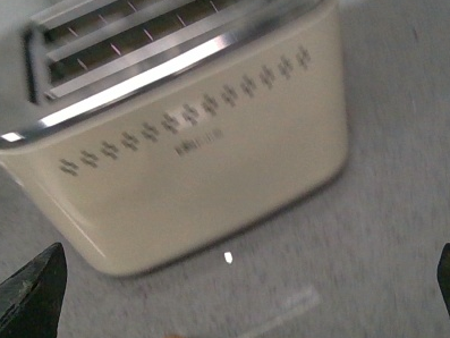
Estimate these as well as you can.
Please tell me the depth of the toaster as seen from the camera.
A: 0.474 m B: 0.263 m
B: 0.263 m
How much lateral travel brings the tool tip in line with the toaster?
A: left: 0.033 m B: right: 0.033 m
A: left: 0.033 m
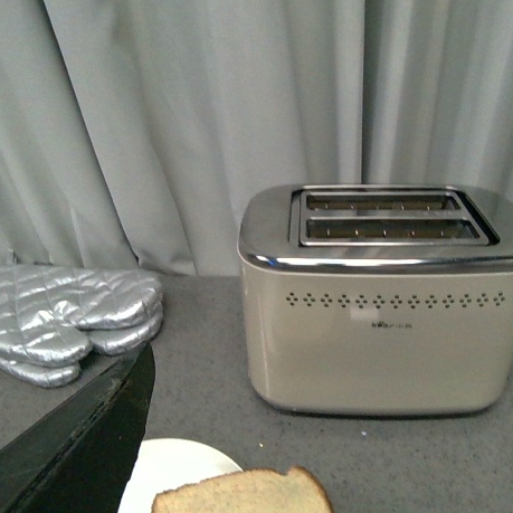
Please tell me the depth of the bread as seen from the camera.
A: 0.172 m B: 0.334 m
B: 0.334 m
How much lateral travel brings the tool tip in line with the bread?
A: left: 0.040 m B: right: 0.040 m
A: left: 0.040 m
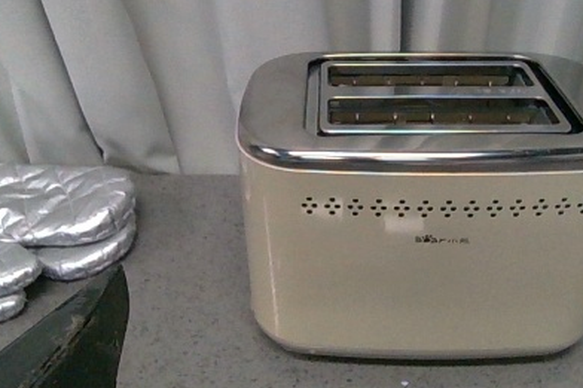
Please tell me the depth of the toaster as seen from the camera.
A: 0.501 m B: 0.226 m C: 0.747 m D: 0.336 m
D: 0.336 m
How much lateral travel brings the tool tip in line with the toaster?
A: right: 0.063 m B: left: 0.063 m
A: right: 0.063 m
